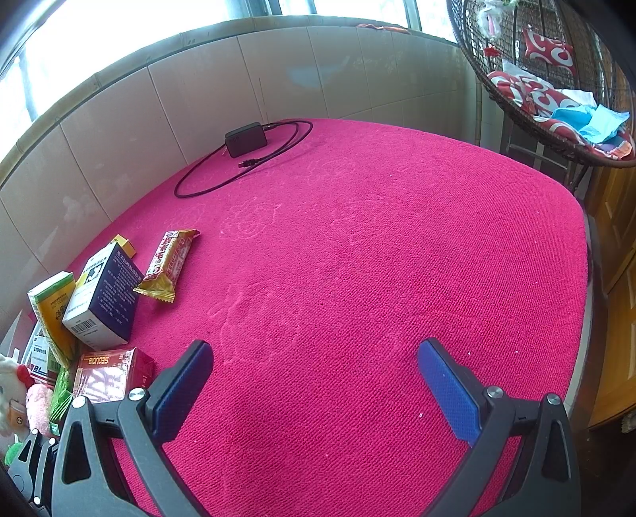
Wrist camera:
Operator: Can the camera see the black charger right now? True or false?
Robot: True.
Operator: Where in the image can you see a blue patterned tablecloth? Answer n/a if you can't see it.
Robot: n/a
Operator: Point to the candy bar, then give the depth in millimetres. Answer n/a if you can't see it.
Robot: column 168, row 265, 175mm
